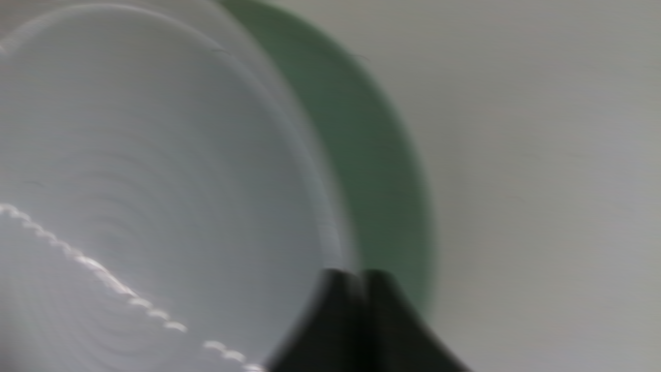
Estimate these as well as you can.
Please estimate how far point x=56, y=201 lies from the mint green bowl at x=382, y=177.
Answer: 11.0 centimetres
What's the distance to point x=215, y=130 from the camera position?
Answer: 13.1 centimetres
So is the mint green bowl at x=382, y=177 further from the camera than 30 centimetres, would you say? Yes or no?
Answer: No
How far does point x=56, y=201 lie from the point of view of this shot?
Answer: 15.0 centimetres
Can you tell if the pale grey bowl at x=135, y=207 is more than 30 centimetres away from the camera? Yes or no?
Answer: No
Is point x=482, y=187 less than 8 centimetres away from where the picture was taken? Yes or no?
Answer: No
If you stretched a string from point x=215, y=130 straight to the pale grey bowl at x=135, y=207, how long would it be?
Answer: 3.6 centimetres
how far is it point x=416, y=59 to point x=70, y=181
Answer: 12.2 centimetres
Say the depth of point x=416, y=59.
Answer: 16.7 centimetres
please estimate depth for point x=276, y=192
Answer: 13.1 centimetres
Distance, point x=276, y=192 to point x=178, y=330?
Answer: 5.4 centimetres
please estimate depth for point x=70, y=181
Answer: 14.8 centimetres
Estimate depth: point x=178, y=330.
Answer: 14.4 centimetres
